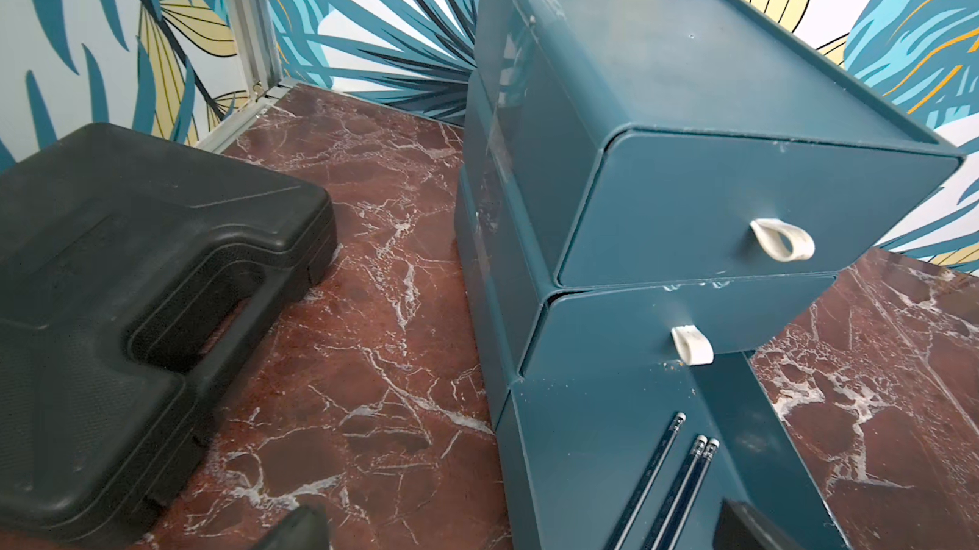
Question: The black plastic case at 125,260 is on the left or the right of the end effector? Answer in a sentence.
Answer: Relative to the gripper, the black plastic case at 125,260 is on the left.

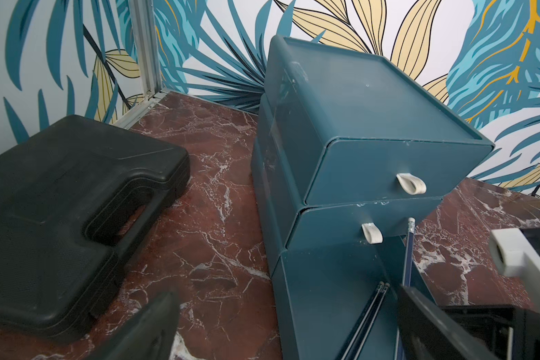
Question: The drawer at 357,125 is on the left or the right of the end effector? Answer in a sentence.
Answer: Relative to the gripper, the drawer at 357,125 is on the right.

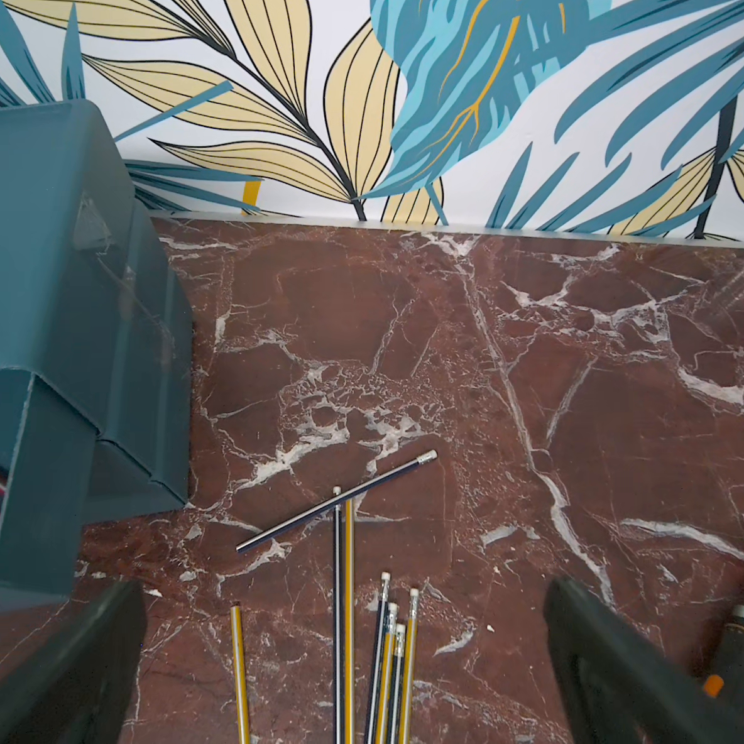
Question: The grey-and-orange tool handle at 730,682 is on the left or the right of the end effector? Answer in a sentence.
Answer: Relative to the gripper, the grey-and-orange tool handle at 730,682 is on the right.

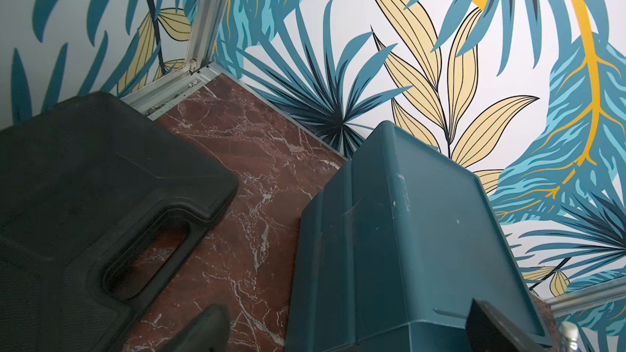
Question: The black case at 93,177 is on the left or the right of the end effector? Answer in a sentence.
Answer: Relative to the gripper, the black case at 93,177 is on the left.

